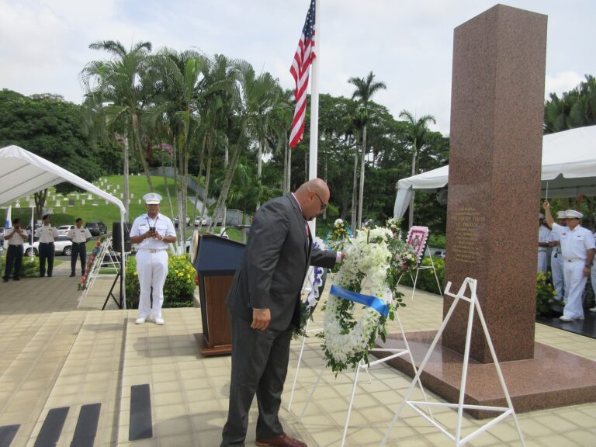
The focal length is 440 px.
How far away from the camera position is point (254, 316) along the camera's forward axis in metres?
2.60

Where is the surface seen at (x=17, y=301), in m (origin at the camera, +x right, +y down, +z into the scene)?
(-6.03, 1.68, 9.49)

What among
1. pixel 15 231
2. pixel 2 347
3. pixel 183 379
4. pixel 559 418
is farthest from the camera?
pixel 15 231

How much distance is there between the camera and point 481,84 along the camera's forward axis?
14.8ft

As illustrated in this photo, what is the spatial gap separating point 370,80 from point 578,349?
3611 cm

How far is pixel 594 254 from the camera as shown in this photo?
738cm

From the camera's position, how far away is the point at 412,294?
377 inches

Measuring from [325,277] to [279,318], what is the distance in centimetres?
139

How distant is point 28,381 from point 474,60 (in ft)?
19.2

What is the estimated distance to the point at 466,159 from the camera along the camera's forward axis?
471cm

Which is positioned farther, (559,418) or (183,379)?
(183,379)

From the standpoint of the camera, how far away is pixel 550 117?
27484mm

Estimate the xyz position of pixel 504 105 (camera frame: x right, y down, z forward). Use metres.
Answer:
(2.05, -1.18, 4.39)

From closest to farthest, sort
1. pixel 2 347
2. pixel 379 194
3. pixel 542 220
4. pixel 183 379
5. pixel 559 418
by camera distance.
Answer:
pixel 559 418
pixel 183 379
pixel 2 347
pixel 542 220
pixel 379 194

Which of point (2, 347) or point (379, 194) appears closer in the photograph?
point (2, 347)

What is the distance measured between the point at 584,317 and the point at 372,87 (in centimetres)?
3416

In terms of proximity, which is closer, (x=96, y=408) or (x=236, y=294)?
(x=236, y=294)

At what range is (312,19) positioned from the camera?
8484 mm

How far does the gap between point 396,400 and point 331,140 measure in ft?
132

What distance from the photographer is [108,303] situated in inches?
377

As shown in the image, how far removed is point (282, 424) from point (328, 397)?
2.24ft

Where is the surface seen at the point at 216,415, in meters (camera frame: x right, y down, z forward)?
(-0.65, 1.53, 3.51)

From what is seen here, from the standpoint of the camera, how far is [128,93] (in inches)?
552
